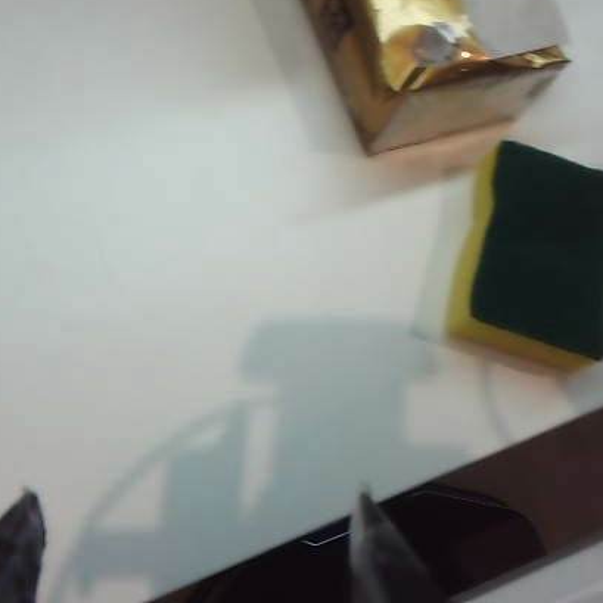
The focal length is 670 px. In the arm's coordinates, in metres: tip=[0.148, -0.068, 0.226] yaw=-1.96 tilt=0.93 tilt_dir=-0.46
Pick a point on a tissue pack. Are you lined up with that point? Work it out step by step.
Tissue pack: pixel (417, 75)
Spot straight below the gripper: (182, 539)
Offset right in the picture ~ 0.096 m
Offset up in the picture ~ 0.205 m
Picture right, in the arm's axes = (cos(yaw), sin(yaw)) = (cos(-1.96), sin(-1.96)) = (-0.379, -0.925)
Picture up, in the arm's axes = (-sin(yaw), cos(yaw)) = (0.925, -0.379)
Move = offset right * picture right + offset up * picture up = 0.096 * (-0.379, -0.925) + 0.205 * (0.925, -0.379) = (0.153, -0.166) m
Goal = tip + move = (0.148, -0.068) + (0.153, -0.166) = (0.301, -0.234) m
Distance to move = sqrt(0.153**2 + (-0.166)**2) = 0.226 m
Lined up (within 0.02 m)? 0.226 >= 0.02, so no
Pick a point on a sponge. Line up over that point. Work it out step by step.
Sponge: pixel (532, 274)
Spot straight below the gripper: (182, 539)
Offset right in the picture ~ 0.160 m
Offset up in the picture ~ 0.123 m
Picture right, in the arm's axes = (cos(yaw), sin(yaw)) = (cos(-1.96), sin(-1.96)) = (-0.379, -0.925)
Picture up, in the arm's axes = (-sin(yaw), cos(yaw)) = (0.925, -0.379)
Move = offset right * picture right + offset up * picture up = 0.160 * (-0.379, -0.925) + 0.123 * (0.925, -0.379) = (0.053, -0.195) m
Goal = tip + move = (0.148, -0.068) + (0.053, -0.195) = (0.201, -0.263) m
Distance to move = sqrt(0.053**2 + (-0.195)**2) = 0.202 m
Lined up before moving (within 0.02 m)? 0.202 >= 0.02, so no
